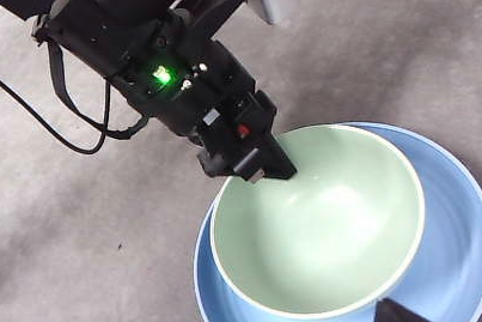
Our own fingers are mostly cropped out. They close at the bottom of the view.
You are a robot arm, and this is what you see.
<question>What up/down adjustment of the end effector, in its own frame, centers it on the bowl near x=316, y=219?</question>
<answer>The up/down move of the end effector in its own frame that lines it up with the bowl near x=316, y=219 is 9.4 cm down.</answer>
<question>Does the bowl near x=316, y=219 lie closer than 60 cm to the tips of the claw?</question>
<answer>yes</answer>
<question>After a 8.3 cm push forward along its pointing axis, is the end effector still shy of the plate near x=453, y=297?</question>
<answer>yes</answer>
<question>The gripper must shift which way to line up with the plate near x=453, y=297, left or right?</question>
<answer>In this image, the plate near x=453, y=297 sits on the gripper's right.</answer>
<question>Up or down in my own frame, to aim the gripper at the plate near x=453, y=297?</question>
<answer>In the tool frame, the vertical direction toward the plate near x=453, y=297 is down.</answer>
